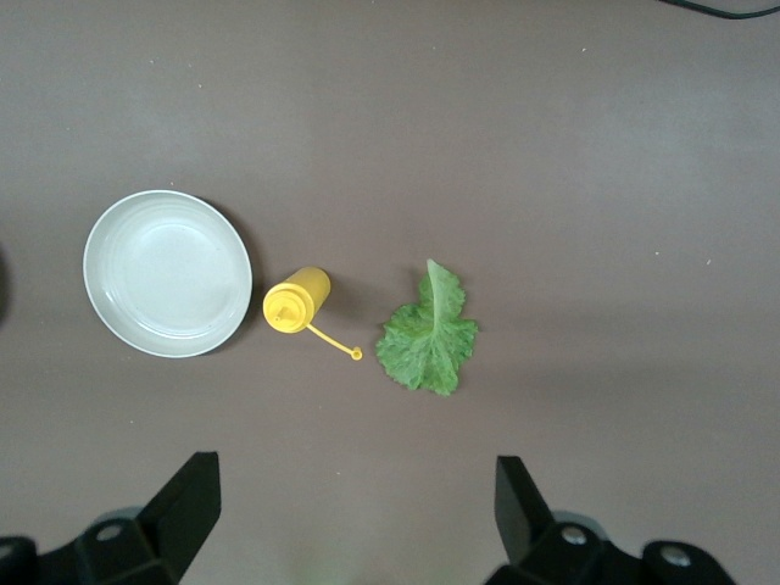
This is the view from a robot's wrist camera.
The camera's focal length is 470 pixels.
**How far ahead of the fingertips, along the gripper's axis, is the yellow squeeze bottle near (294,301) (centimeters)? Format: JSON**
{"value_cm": 26.4}

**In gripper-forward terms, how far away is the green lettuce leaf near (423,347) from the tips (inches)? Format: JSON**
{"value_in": 15.9}

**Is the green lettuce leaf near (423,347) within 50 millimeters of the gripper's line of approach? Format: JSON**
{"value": false}

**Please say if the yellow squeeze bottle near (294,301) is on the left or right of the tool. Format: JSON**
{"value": "left"}

